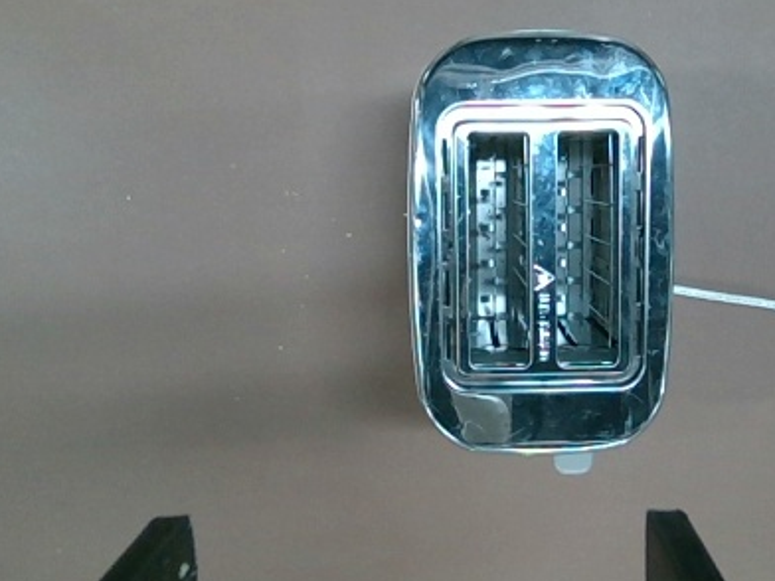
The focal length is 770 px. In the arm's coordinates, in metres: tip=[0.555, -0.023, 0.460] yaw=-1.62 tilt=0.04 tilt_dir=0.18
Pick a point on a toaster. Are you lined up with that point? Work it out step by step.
Toaster: at (544, 265)
Going straight down, the gripper lands at: (452, 311)
Error right in the picture ≈ 0.054 m
Error up in the picture ≈ 0.027 m
Picture right, in the arm's axes = (cos(yaw), sin(yaw)) = (cos(-1.62), sin(-1.62)) = (-0.049, -0.999)
Picture up, in the arm's axes = (-sin(yaw), cos(yaw)) = (0.999, -0.049)
Move = error right · picture right + error up · picture up = 0.054 · (-0.049, -0.999) + 0.027 · (0.999, -0.049) = (0.024, -0.055) m
Goal = tip + move = (0.555, -0.023) + (0.024, -0.055) = (0.579, -0.078) m
Distance to move = √(0.024² + (-0.055)²) = 0.060 m
Lined up (within 0.02 m)? 0.060 ≥ 0.02, so no
